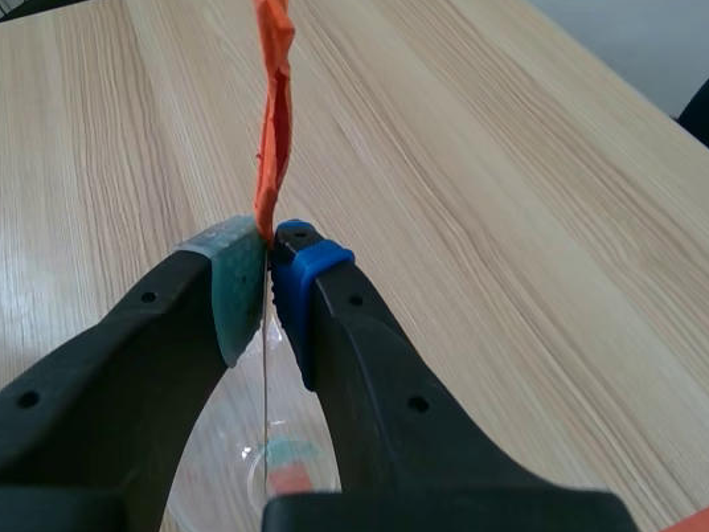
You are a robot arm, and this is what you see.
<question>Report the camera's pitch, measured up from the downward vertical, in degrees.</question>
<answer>31</answer>
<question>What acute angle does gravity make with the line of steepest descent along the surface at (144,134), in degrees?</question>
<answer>90</answer>
